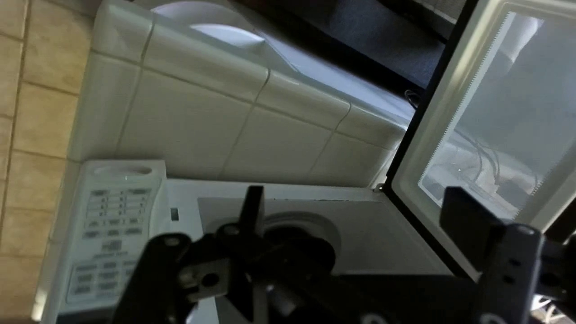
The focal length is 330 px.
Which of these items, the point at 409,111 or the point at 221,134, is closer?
the point at 221,134

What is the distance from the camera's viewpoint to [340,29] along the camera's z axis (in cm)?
77.3

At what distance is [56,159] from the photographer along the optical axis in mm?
1355

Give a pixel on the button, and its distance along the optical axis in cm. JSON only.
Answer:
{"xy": [124, 170], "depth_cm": 41.6}

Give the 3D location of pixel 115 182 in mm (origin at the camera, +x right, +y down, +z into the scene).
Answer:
(-208, 22, 394)

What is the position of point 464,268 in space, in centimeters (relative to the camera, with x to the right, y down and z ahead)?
(25.3, 15.3, 48.1)

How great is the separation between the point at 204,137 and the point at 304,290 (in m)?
0.428

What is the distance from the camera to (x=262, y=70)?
451 millimetres

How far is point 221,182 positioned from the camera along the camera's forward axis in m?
0.514

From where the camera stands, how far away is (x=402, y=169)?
629 millimetres

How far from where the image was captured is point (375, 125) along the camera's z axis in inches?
22.79

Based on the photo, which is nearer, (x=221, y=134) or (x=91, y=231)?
(x=91, y=231)

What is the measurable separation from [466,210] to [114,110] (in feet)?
1.362

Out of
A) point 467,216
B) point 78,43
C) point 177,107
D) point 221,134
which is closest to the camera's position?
point 467,216

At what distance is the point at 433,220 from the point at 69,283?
19.92 inches

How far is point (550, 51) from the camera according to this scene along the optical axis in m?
0.434

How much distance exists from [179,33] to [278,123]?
0.619 feet

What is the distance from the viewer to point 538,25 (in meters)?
0.445
